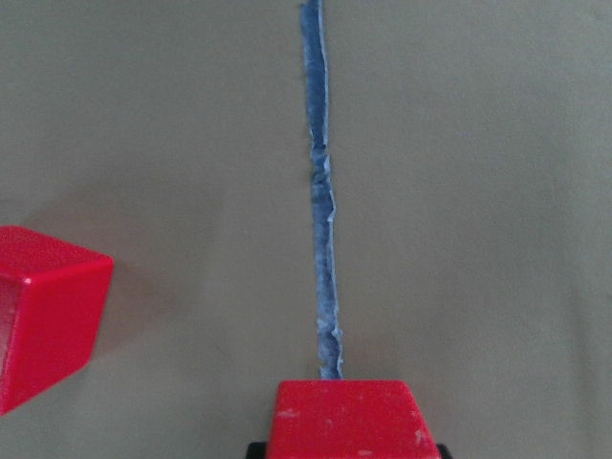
Which one is deeper in the image, the spot at column 44, row 355 or the spot at column 61, row 127?
Options: the spot at column 61, row 127 | the spot at column 44, row 355
the spot at column 61, row 127

distance from camera to the spot at column 185, row 446?
Options: 18.9 cm | 39.6 cm
18.9 cm

How far from the camera would you say the spot at column 306, row 74 is?
Options: 12.1 cm | 17.2 cm
17.2 cm

depth of the spot at column 333, row 288
Options: 17.6 cm | 33.3 cm
17.6 cm

camera to the spot at column 542, row 101 distance pls
Options: 16.3 cm | 2.1 cm | 4.2 cm | 8.2 cm
16.3 cm

Let me know whether the spot at column 255, row 375 is farther from the camera than 10 cm.
Options: No | Yes
Yes

Estimate the distance that separates the spot at column 255, row 375 and the spot at column 61, row 127.
Options: 13.2 cm | 25.3 cm | 6.9 cm
13.2 cm

